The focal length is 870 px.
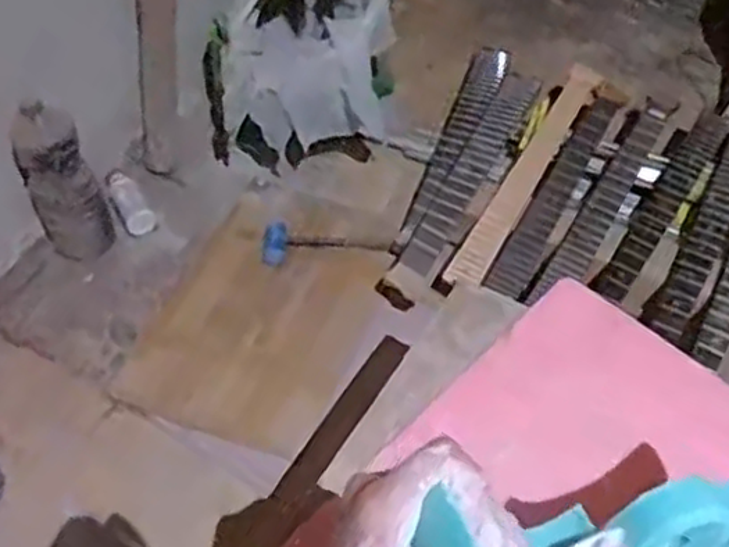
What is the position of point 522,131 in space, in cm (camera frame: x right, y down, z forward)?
(27.1, -24.3, 148.1)

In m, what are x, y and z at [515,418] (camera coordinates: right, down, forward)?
(0.141, 0.135, 0.808)

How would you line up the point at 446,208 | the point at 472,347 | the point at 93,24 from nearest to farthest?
the point at 472,347, the point at 93,24, the point at 446,208

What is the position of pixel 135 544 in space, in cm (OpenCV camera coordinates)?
(-30.3, 35.9, 114.9)

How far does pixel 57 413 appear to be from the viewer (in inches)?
50.02

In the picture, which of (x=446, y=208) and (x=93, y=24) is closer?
(x=93, y=24)

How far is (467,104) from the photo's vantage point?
60.59 inches

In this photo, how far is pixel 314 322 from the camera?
4.411ft

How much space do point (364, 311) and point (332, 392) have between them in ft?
0.47

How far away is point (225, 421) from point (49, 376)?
0.28 m

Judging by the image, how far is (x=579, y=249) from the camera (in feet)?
4.41

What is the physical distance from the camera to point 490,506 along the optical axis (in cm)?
40.0

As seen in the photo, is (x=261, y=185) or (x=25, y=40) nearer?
(x=25, y=40)

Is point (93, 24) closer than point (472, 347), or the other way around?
point (472, 347)

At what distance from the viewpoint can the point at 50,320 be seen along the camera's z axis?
4.829ft

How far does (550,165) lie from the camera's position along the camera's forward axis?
4.711 ft

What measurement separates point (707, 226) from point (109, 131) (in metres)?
0.99

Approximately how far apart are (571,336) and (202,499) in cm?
58.9

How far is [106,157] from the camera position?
1483mm

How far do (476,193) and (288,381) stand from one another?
1.414ft

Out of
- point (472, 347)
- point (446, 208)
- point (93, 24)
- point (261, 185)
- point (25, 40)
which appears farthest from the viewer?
point (261, 185)

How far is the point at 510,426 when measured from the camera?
31.56 inches

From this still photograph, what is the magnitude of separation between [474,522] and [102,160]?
123.1 centimetres
